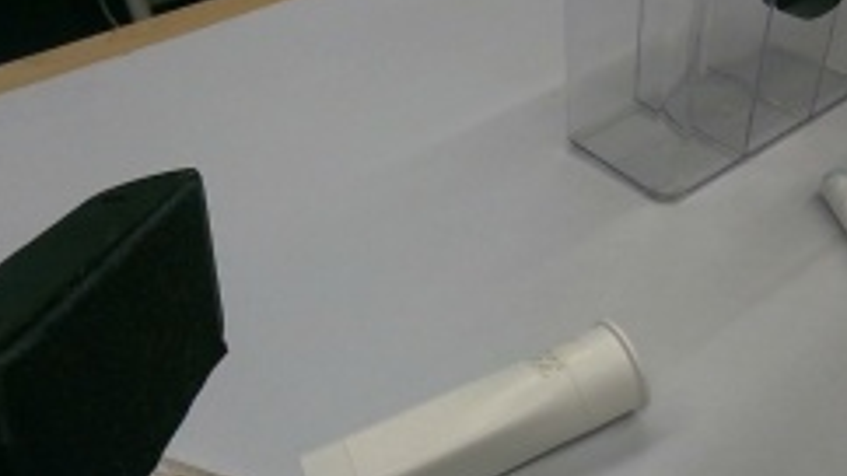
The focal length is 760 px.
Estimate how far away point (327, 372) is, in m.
0.236
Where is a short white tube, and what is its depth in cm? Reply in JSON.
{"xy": [432, 453], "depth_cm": 18.6}
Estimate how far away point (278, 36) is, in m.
0.437
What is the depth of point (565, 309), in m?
0.247
